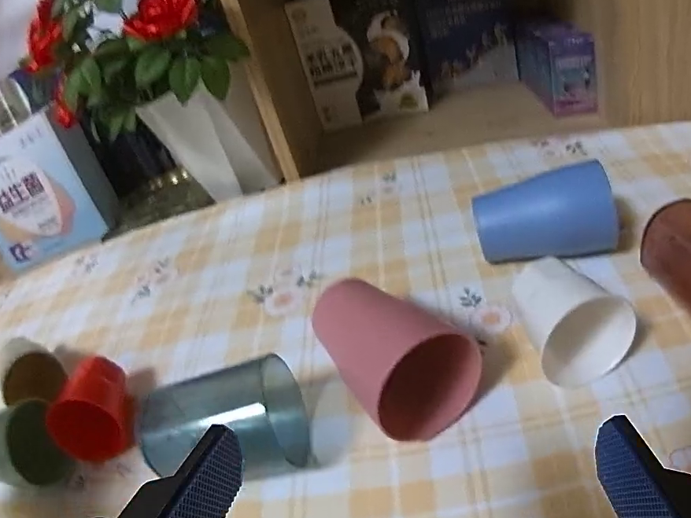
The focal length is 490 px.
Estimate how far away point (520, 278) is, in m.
0.309
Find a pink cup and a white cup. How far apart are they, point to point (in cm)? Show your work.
Pink cup: pixel (403, 385), depth ≈ 30.6 cm
White cup: pixel (581, 328), depth ≈ 29.1 cm
Difference across the image ≈ 11.7 cm
Depth difference = 30.6 - 29.1 = 1.5 cm
Total distance = sqrt(difference across the image^2 + depth difference^2) = sqrt(11.7^2 + 1.5^2) = 11.8 cm
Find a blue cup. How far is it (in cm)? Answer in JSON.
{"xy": [560, 211], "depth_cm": 34.0}
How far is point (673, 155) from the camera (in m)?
0.472
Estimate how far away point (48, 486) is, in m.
0.278
